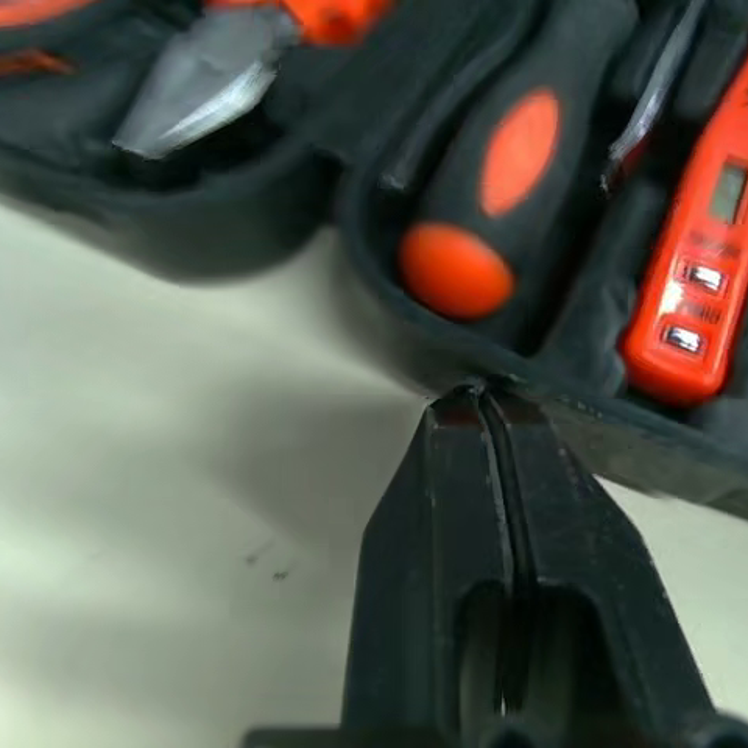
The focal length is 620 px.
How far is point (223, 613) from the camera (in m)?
0.098
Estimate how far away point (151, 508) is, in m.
0.106
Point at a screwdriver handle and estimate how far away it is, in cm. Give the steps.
Position in the image: (483, 203)
Endpoints: (465, 124), (576, 175)
Size in pixels = √((576 - 465)² + (175 - 124)²) = 122 px
Actual size ≈ 2.2 cm
Depth = focal length × actual size / size in pixels = 620 × 2.2 / 122 = 11.2 cm
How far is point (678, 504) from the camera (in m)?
0.110
